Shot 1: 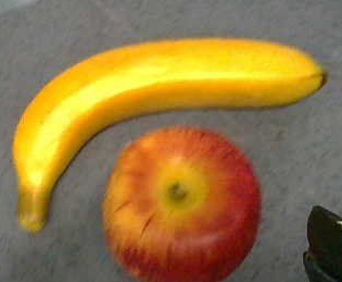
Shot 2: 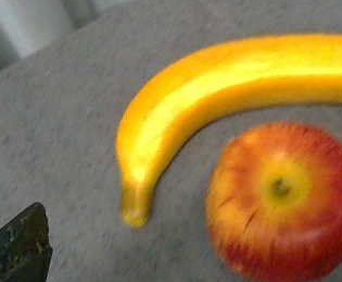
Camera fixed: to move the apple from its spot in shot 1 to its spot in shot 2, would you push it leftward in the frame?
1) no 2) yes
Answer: 1
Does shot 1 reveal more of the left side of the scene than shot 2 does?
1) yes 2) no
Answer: 2
